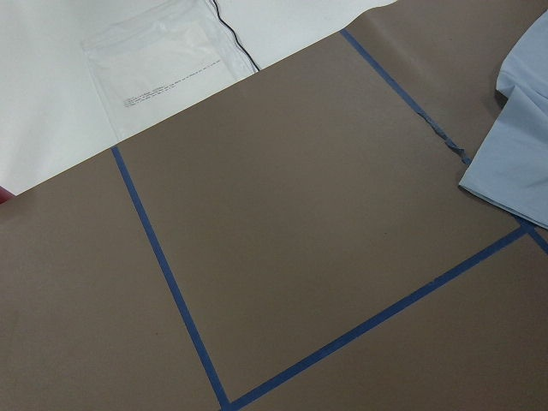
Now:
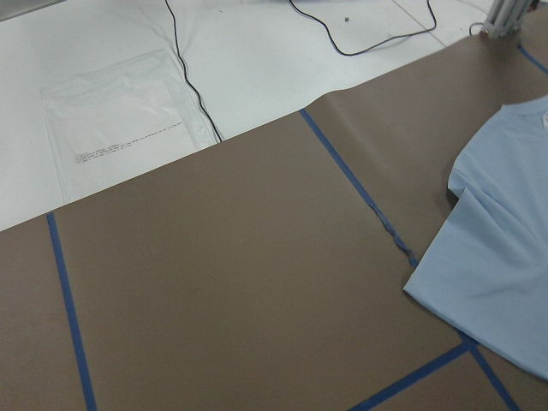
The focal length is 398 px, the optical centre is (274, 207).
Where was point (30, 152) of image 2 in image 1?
[80, 101]
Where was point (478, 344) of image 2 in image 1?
[536, 226]
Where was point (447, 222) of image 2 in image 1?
[497, 121]
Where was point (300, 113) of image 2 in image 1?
[340, 33]
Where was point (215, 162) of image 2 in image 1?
[263, 86]
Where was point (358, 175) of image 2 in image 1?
[405, 85]
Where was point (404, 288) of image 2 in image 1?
[459, 183]
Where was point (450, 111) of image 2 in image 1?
[493, 17]
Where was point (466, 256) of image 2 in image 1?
[518, 151]
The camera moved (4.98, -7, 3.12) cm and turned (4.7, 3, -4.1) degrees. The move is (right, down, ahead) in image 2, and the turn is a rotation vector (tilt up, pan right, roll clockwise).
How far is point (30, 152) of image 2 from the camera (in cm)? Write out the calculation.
Match in image 1: (80, 101)
Lens distortion: small
Corrected for the turn = (80, 101) rotated by (-4.7, -3, 4.1) degrees = (65, 119)
Disparity in x = 65 − 30 = 35 px
Pixels from centre = 65 − 274 = -209 px
Depth = (focal length × move right − pixels from centre × move ahead) / disparity = (398 × 4.98 − (-209) × 3.12) / 35 = (1982.04 − (-652.08)) / 35 = 2634.12 / 35 = 75.3 cm
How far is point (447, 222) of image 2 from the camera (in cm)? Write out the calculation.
Match in image 1: (497, 121)
Lens distortion: small
Corrected for the turn = (497, 121) rotated by (-4.7, -3, 4.1) degrees = (472, 171)
Disparity in y = 171 − 222 = -51 px
Pixels from centre = 171 − 207 = -36 px
Depth = (focal length × move down − pixels from centre × move ahead) / disparity = (398 × (-7) − (-36) × 3.12) / (-51) = (-2786 − (-112.32)) / (-51) = -2673.68 / (-51) = 52.4 cm
